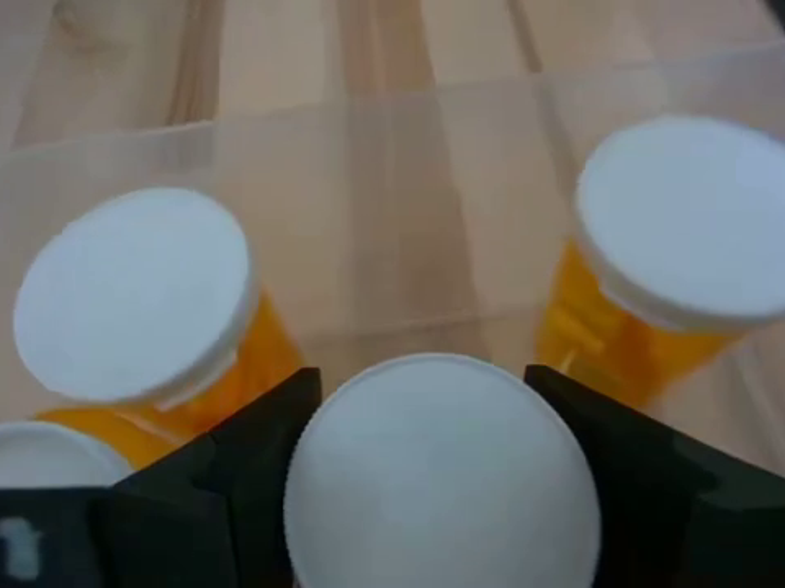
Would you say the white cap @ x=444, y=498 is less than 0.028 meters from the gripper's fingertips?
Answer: No
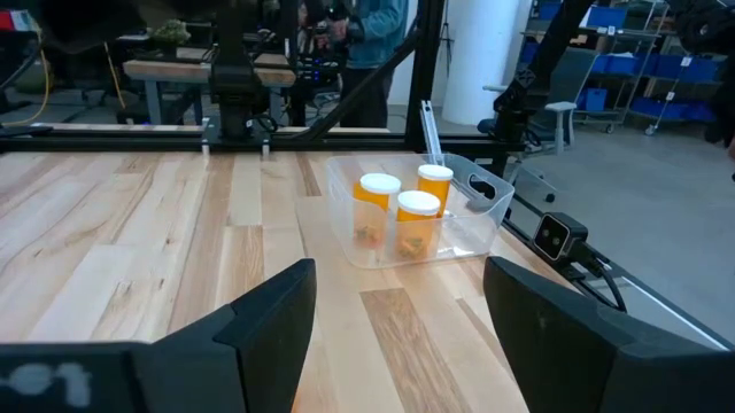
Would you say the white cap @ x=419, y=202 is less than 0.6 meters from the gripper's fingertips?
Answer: Yes
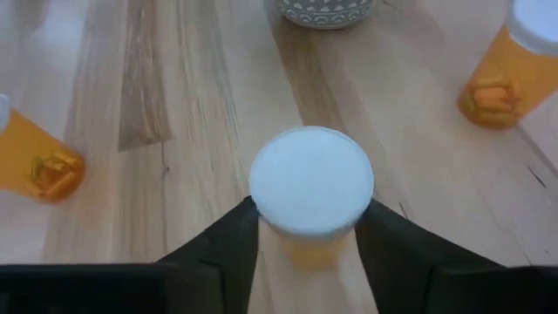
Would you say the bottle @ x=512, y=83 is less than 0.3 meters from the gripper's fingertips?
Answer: Yes
